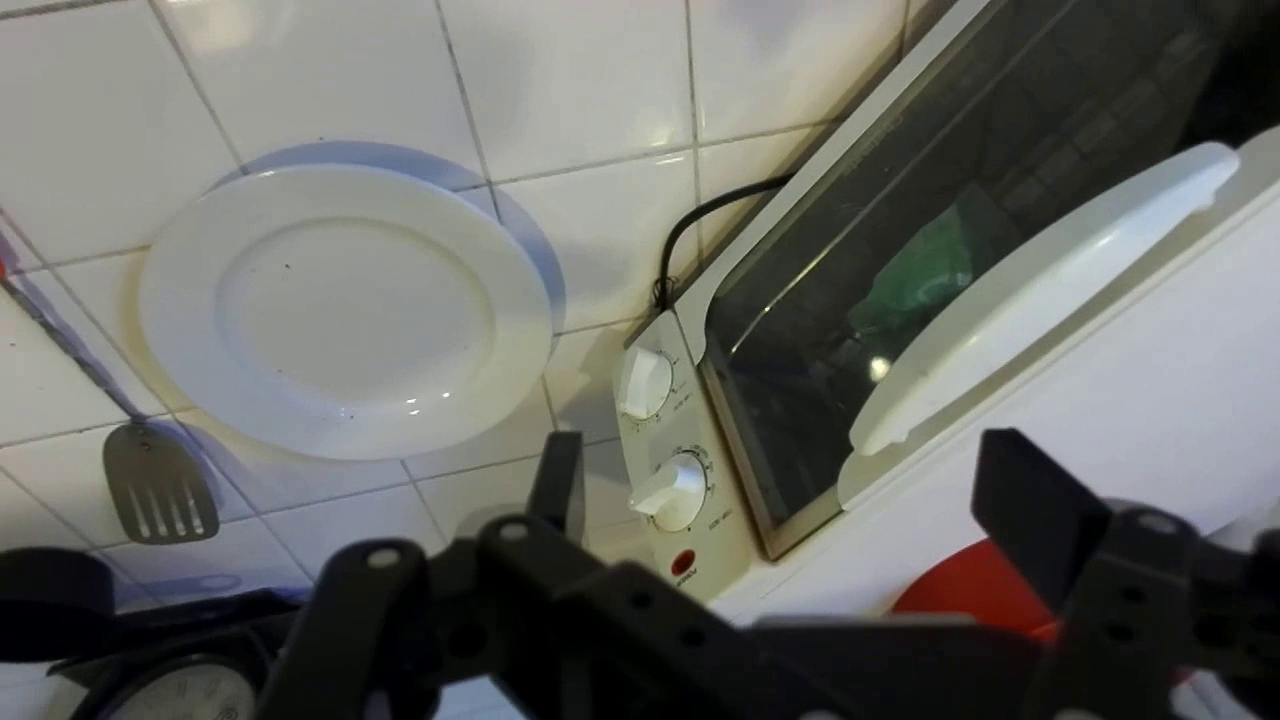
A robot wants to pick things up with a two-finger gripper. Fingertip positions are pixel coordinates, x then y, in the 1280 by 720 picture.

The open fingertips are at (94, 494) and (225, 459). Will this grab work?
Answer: Yes

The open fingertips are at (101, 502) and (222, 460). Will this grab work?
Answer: Yes

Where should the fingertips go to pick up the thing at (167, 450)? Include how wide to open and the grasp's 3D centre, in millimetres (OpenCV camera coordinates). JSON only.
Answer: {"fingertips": [[100, 495], [234, 482]], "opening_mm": 79, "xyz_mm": [-312, 82, 482]}

